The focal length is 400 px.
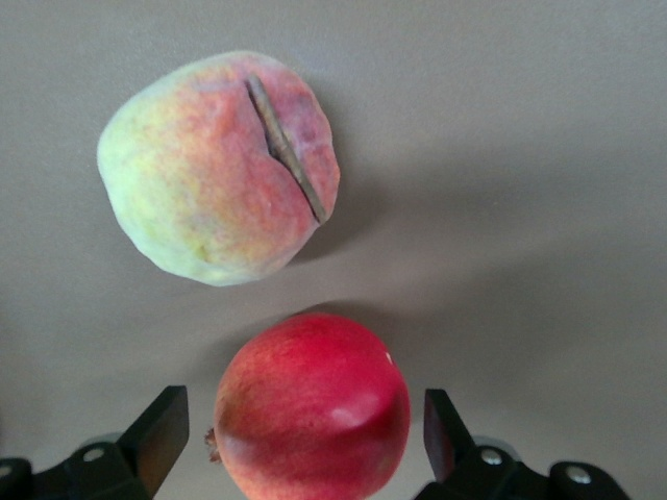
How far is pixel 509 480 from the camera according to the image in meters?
0.10

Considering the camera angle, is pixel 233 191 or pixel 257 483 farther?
pixel 257 483

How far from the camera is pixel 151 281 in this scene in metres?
0.19

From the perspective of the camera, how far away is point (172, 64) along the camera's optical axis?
17.2cm

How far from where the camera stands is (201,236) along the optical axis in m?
0.11

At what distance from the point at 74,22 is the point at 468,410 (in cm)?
25.5

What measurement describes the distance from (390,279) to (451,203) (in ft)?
0.15

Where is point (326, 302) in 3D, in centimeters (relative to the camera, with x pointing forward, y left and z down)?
(19.4, 0.5, 2.5)

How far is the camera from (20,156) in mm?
182

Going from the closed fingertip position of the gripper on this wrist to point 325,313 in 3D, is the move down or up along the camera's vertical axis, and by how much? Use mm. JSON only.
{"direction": "up", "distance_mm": 30}

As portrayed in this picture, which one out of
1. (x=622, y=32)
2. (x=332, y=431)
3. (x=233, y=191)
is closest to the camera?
(x=233, y=191)

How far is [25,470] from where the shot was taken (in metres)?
0.10

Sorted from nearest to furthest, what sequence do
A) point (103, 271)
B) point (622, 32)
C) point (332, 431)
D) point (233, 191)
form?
point (233, 191), point (332, 431), point (622, 32), point (103, 271)

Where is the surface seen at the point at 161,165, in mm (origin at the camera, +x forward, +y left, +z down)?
(107, 46, -23)

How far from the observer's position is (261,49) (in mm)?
170

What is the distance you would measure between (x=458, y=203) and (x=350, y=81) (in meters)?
0.07

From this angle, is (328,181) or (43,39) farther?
(43,39)

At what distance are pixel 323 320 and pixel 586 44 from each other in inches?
6.23

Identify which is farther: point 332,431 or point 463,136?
point 463,136

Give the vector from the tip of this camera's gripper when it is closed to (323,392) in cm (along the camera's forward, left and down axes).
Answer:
(-2.5, -0.6, -1.1)

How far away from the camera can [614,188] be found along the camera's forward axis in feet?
0.59

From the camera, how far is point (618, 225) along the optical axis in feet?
0.60

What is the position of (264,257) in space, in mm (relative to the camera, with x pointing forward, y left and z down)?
(121, 22, 2)

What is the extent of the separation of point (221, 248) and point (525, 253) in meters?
0.14

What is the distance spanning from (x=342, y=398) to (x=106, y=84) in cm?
16.4

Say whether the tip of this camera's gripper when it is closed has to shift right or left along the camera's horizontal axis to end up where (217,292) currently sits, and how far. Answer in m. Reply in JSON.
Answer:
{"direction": "left", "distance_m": 0.046}

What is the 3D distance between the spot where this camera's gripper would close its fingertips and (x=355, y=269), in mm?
61
